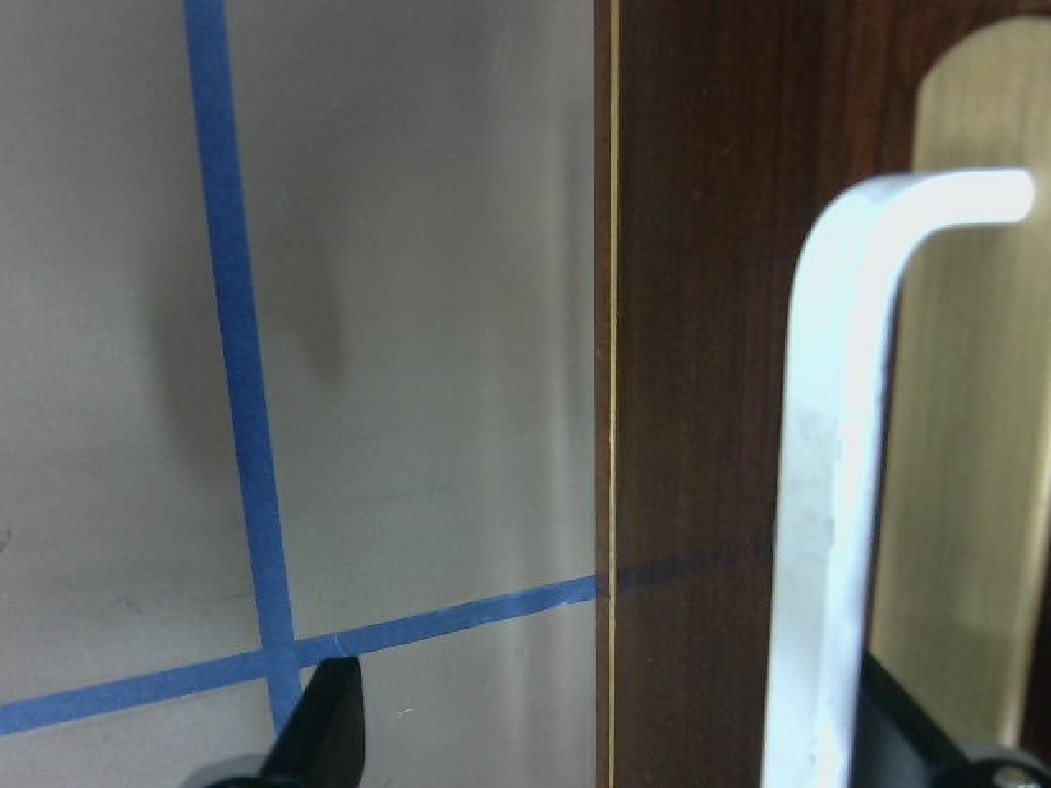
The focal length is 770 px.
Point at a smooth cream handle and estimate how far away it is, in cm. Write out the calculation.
Position in the image: (830, 494)
Edges: (765, 710), (933, 174)
Size in pixels = sqrt((933 - 765)^2 + (710 - 174)^2) = 562 px
Actual size ≈ 8.6 cm
Distance = focal length * actual size / size in pixels = 770 * 8.6 / 562 = 11.8 cm
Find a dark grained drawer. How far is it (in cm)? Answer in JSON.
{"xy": [706, 329], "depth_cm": 19.4}
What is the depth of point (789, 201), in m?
0.16
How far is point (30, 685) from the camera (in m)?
0.22
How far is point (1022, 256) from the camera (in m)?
0.11
